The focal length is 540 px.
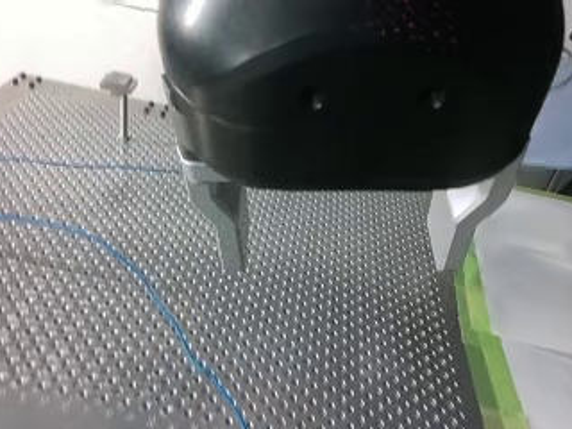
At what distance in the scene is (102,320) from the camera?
59.3 centimetres

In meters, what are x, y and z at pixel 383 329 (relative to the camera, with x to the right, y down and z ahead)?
(0.119, 0.141, 0.658)

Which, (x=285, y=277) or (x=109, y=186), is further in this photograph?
(x=109, y=186)

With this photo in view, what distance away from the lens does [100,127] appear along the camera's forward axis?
93.6cm

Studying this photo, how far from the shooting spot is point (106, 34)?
4.787 ft

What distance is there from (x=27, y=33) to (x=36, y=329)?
1174 mm

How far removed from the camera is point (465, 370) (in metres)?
0.625

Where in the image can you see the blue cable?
(108,249)

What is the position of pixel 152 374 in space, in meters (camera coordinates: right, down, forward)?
(-0.134, 0.162, 0.548)

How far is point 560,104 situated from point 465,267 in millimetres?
597

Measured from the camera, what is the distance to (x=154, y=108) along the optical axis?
1.032 meters

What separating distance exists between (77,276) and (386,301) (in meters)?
0.382

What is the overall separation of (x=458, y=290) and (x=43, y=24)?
4.207ft

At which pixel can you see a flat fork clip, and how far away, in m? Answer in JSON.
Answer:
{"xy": [120, 86], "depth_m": 0.826}

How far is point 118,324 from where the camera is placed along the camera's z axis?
594mm

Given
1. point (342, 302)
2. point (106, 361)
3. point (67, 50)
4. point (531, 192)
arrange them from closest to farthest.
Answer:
1. point (106, 361)
2. point (342, 302)
3. point (531, 192)
4. point (67, 50)

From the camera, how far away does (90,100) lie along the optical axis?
3.301 feet

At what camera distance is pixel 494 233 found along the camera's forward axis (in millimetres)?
896

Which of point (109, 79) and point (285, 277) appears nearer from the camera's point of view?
point (285, 277)
